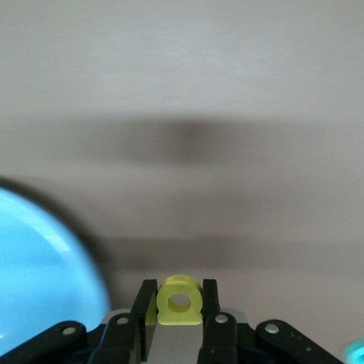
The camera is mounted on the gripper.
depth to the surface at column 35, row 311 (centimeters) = 24
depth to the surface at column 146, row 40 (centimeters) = 19
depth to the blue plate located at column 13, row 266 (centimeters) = 23
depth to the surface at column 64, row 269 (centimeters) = 22
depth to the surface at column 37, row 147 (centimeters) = 21
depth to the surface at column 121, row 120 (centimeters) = 20
